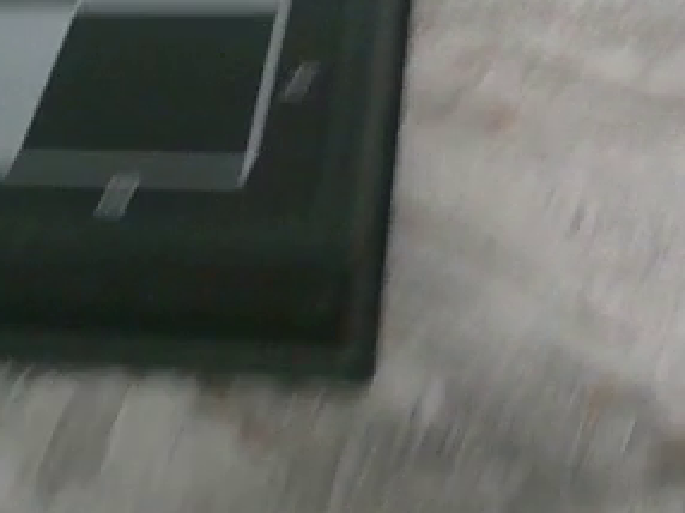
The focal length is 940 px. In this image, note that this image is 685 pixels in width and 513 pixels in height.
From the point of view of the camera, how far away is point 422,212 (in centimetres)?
19.3

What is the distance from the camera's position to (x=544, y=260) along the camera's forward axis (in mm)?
184

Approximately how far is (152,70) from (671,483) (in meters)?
0.114

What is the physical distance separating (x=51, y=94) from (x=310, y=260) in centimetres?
5.8

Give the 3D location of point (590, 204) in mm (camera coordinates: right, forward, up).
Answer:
(50, 190, 11)

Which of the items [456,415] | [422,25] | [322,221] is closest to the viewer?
[322,221]

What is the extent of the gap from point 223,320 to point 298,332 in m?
0.013

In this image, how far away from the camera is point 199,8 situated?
17.5 centimetres

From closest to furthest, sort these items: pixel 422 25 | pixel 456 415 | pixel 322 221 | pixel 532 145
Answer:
pixel 322 221 < pixel 456 415 < pixel 532 145 < pixel 422 25

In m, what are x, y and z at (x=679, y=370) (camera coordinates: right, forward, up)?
(0.060, 0.168, -0.020)

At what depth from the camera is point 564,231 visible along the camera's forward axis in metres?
0.187

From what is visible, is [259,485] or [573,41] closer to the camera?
[259,485]

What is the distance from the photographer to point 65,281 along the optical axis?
0.523 ft

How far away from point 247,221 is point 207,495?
5.0 cm

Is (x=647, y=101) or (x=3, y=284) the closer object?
(x=3, y=284)

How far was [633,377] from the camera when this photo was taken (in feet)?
0.551

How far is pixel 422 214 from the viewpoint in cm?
19.3

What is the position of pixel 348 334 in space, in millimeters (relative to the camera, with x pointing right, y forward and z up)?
(1, 168, -14)

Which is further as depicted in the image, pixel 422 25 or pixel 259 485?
pixel 422 25

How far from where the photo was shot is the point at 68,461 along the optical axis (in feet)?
0.559

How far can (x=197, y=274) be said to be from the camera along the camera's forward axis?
0.503 ft

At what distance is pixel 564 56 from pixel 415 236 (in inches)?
2.37

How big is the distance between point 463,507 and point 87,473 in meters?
0.067
